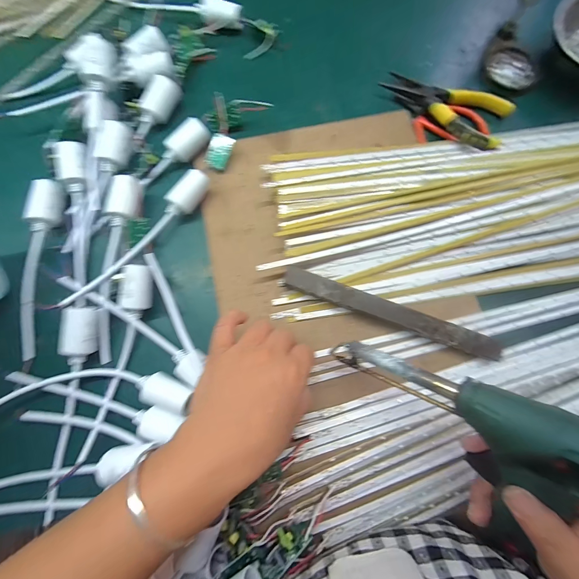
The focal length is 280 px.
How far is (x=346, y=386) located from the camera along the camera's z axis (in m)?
0.287

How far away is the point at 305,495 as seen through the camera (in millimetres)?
247

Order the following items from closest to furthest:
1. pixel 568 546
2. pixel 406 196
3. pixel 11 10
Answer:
pixel 568 546 → pixel 406 196 → pixel 11 10

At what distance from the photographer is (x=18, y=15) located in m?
0.366

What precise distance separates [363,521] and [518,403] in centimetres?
17.1

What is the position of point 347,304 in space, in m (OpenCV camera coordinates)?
(0.057, 0.015, 0.277)

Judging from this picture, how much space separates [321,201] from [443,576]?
1.000ft

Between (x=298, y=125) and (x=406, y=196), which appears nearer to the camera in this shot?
(x=406, y=196)

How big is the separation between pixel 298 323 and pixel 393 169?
195 millimetres

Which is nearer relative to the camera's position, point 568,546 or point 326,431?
point 568,546

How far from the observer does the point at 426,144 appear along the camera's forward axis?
32.7 centimetres

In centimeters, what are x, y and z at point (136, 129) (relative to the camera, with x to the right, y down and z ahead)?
(-17.7, -18.4, 32.4)

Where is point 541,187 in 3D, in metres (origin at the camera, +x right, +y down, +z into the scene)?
(0.267, -0.108, 0.297)

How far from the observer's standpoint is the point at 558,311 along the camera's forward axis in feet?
0.950

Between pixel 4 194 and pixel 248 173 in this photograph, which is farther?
pixel 4 194

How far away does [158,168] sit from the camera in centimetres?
31.7

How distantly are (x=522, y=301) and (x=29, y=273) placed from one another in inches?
20.04

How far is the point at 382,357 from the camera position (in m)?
0.223

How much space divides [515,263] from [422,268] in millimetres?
96

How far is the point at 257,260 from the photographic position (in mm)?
307

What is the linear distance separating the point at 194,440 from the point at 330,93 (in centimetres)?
40.4

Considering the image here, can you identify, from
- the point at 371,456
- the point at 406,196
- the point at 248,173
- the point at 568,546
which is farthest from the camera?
the point at 248,173

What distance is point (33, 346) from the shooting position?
0.929ft
